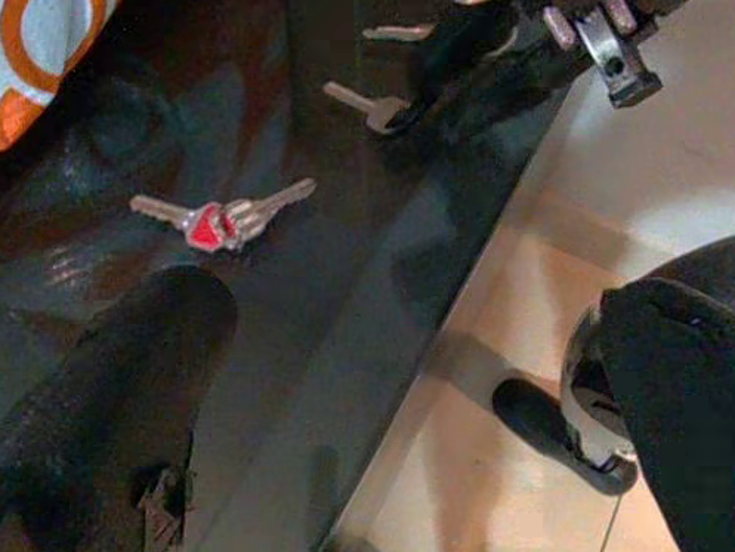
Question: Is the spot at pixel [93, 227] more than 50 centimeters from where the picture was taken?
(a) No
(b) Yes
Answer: (a) No

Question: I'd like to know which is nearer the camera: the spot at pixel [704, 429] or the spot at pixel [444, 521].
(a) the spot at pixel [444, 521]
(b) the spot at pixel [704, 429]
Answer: (b) the spot at pixel [704, 429]

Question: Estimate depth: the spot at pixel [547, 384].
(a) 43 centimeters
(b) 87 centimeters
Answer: (b) 87 centimeters

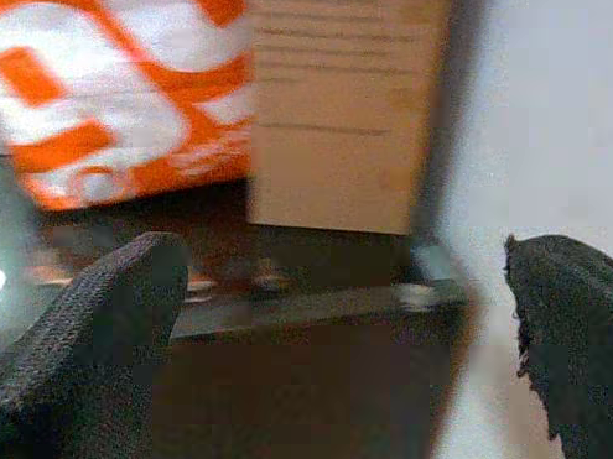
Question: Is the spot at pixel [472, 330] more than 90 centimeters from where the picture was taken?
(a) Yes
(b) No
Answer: (b) No

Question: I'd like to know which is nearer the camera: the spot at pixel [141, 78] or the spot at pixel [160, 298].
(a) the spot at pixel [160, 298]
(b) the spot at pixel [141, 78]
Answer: (a) the spot at pixel [160, 298]

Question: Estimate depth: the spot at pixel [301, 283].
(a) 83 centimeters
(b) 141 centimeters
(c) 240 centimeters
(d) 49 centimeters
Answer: (d) 49 centimeters

